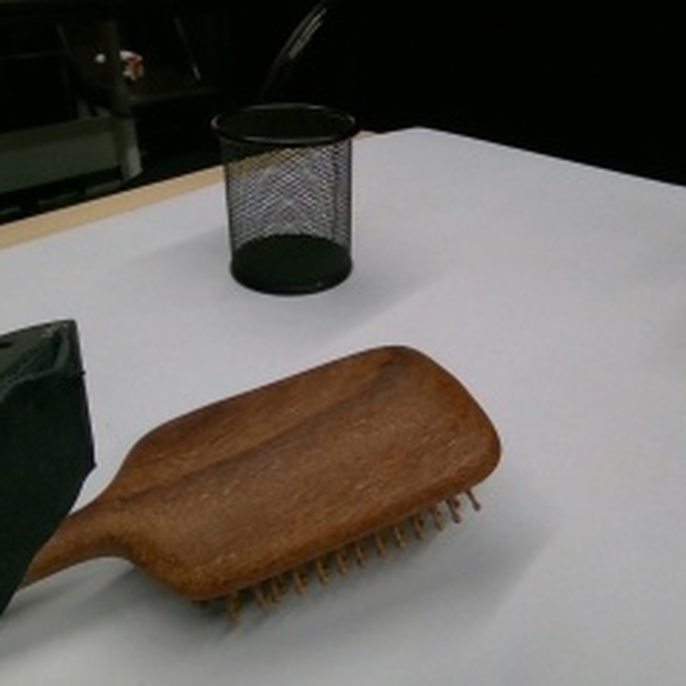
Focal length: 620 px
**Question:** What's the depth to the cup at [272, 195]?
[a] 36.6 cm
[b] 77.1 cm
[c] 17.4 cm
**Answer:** a

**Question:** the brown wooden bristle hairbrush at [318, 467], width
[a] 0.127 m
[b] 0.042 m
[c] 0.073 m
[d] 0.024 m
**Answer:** c

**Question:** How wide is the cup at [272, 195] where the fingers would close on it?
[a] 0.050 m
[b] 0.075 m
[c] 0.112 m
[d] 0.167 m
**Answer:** b

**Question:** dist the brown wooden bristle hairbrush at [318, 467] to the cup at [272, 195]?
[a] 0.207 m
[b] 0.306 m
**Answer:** a

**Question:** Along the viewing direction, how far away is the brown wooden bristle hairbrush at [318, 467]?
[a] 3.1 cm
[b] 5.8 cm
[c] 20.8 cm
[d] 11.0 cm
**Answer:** c

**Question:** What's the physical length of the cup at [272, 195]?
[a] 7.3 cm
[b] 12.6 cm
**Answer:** b

